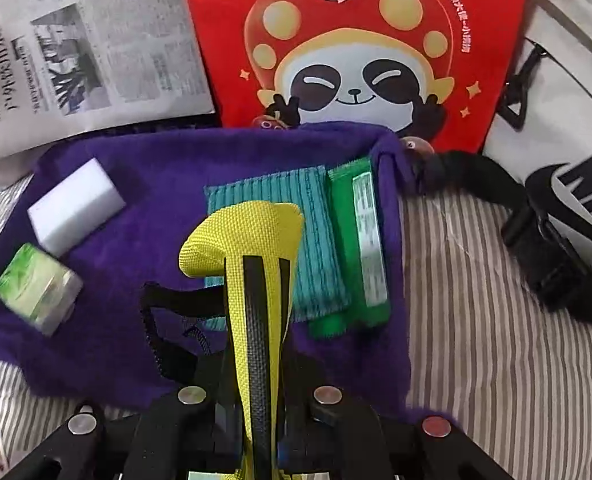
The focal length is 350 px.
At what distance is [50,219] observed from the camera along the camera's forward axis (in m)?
0.240

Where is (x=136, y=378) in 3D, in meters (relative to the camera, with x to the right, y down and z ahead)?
(-0.102, 0.091, 0.198)

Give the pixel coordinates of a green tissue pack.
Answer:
[38,285]

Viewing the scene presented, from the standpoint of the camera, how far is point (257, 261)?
0.326ft

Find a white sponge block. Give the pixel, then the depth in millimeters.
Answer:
[75, 207], 244 millimeters

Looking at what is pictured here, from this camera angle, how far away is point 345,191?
0.246 metres

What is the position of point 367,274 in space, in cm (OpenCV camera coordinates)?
(4.3, 2.0, 20.4)

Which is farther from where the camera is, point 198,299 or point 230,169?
point 230,169

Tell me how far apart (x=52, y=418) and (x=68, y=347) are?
0.057 m

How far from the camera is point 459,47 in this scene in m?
0.191

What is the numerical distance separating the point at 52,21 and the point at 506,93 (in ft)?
1.191

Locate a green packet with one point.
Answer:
[360, 241]

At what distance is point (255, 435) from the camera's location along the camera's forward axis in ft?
0.241

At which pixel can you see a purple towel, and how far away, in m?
(150, 167), 0.291 m

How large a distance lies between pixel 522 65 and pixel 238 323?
247mm

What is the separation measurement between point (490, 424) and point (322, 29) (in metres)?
0.274

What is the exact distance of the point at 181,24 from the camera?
0.691 ft

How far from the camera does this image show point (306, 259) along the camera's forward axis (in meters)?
0.213

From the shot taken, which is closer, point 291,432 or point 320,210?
point 291,432

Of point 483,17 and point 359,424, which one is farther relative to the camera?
point 483,17

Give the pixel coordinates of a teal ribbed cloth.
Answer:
[309,213]

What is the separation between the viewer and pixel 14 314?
0.217 m
